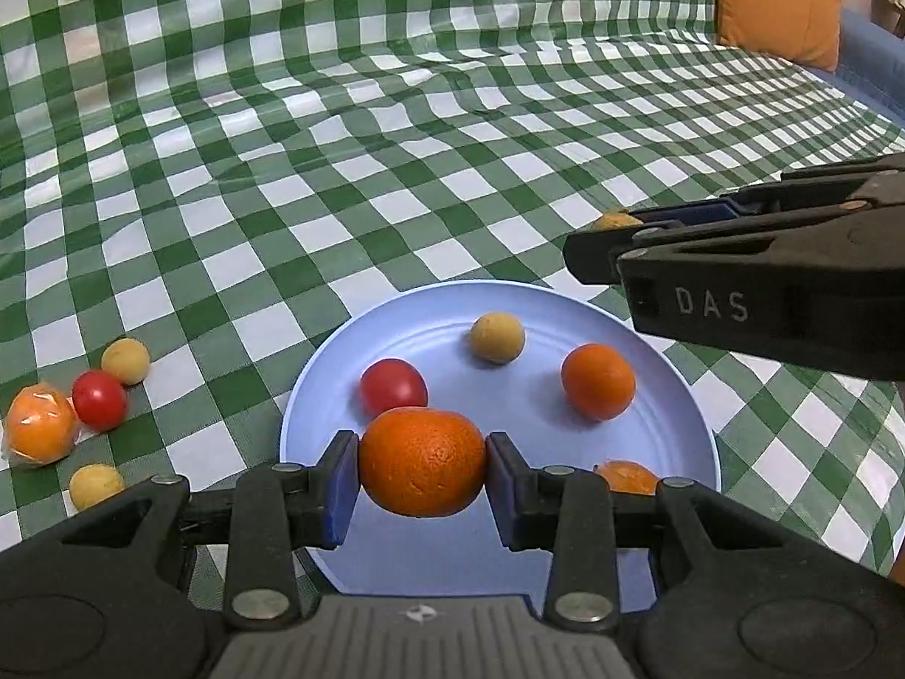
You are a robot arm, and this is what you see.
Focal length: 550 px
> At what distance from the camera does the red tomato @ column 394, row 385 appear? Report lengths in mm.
246 mm
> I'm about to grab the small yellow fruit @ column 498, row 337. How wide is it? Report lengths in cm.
3.0 cm
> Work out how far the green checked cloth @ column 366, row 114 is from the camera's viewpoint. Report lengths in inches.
18.2 in
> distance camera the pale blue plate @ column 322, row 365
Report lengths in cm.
25.5 cm
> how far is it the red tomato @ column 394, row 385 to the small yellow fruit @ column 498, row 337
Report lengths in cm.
6.4 cm
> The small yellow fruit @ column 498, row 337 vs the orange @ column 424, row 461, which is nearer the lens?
the orange
